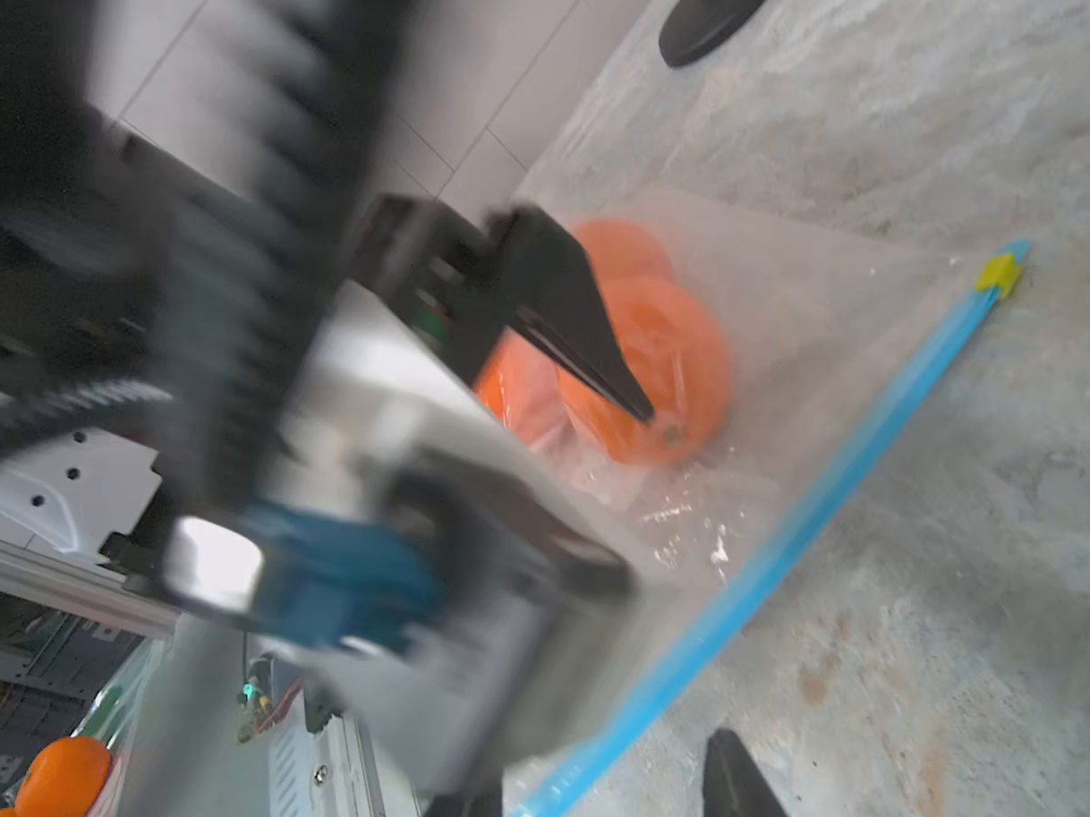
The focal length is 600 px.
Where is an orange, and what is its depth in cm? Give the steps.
Position in the image: (67, 774)
Edge pixels: (31, 767), (95, 799)
Apparent span = √((95 − 31)² + (799 − 767)²) = 72 px
True span ≈ 6.9 cm
Distance = focal length × true span / apparent span = 600 × 6.9 / 72 = 57.5 cm
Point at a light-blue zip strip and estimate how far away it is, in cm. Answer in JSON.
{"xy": [747, 591], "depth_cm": 23.4}
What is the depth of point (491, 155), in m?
0.724
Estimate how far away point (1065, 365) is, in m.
0.198
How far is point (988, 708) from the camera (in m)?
0.168
